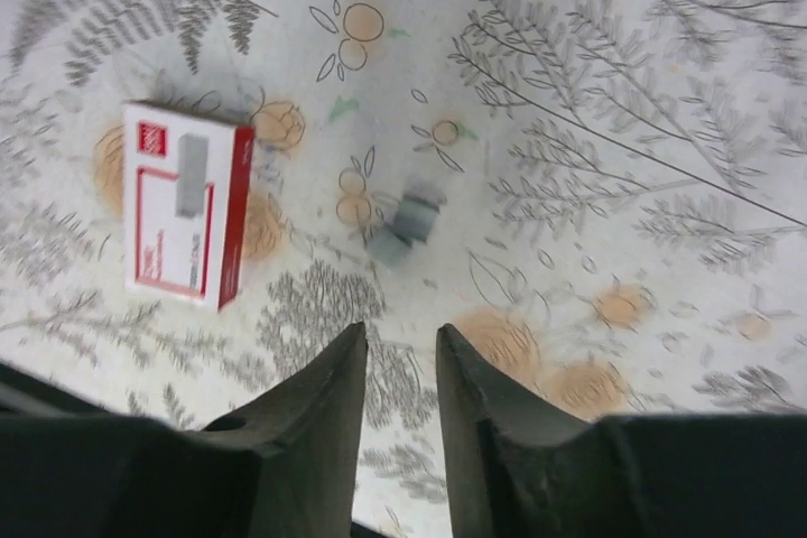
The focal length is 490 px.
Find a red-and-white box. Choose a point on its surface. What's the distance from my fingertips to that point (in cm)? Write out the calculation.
Where the fingertips would meet: at (399, 334), depth ≈ 14.9 cm
Red-and-white box: at (188, 151), depth ≈ 15.8 cm
Forward = object depth − fingertip depth = 15.8 − 14.9 = 0.9 cm
Right of the fingertips ≈ -6.9 cm
Down from the fingertips ≈ -5.8 cm
Straight-line distance = √(forward² + right² + down²) = √(0.9² + (-6.9)² + (-5.8)²) = 9.1 cm
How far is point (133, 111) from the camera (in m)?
0.154
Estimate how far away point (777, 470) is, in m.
0.031
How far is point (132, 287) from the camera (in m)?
0.179
